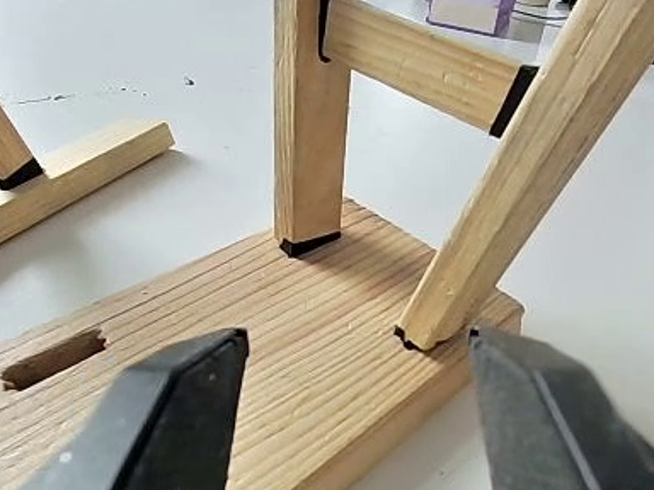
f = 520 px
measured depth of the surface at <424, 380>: 19.9 centimetres.
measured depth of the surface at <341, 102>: 25.0 centimetres.
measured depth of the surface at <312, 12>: 22.8 centimetres.
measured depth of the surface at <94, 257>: 30.1 centimetres.
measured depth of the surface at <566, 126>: 15.8 centimetres.
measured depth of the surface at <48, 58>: 53.5 centimetres.
